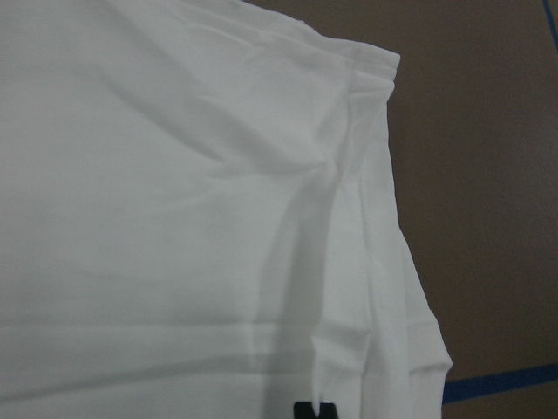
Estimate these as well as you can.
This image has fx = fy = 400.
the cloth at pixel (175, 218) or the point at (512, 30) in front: The cloth at pixel (175, 218)
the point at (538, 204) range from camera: 29.9 cm
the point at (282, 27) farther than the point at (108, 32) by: 5.0 cm
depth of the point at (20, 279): 13.8 cm
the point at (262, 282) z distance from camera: 17.9 cm
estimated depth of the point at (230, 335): 16.5 cm
